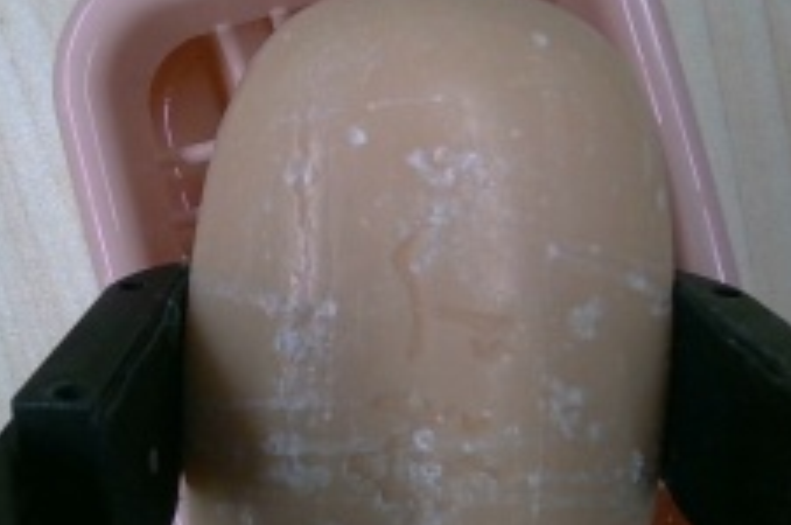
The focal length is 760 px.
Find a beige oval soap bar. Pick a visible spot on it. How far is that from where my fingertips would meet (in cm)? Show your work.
Where the fingertips would meet: at (401, 302), depth ≈ 11.2 cm
Beige oval soap bar: at (432, 250), depth ≈ 7.4 cm
Ahead = object depth - fingertip depth = 7.4 - 11.2 = -3.8 cm
Right of the fingertips ≈ 0.0 cm
Down from the fingertips ≈ -0.7 cm
Straight-line distance = sqrt(ahead^2 + right^2 + down^2) = sqrt((-3.8)^2 + 0.0^2 + (-0.7)^2) = 3.9 cm
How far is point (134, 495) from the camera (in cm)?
7.2
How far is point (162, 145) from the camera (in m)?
0.113
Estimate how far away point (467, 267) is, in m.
0.073
